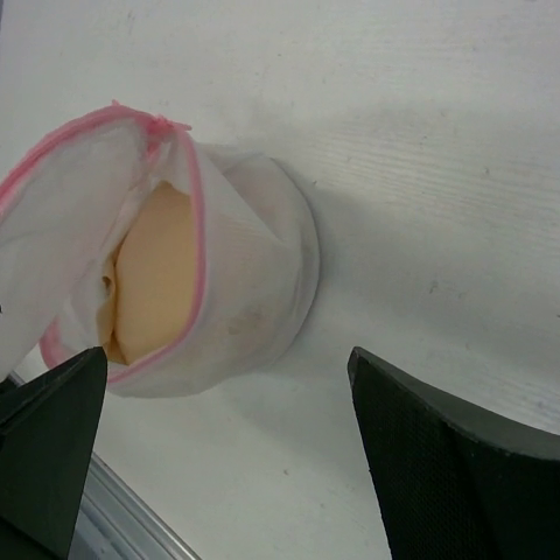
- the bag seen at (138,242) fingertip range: 10.4 cm
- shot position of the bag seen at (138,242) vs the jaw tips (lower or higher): higher
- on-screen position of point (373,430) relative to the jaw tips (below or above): below
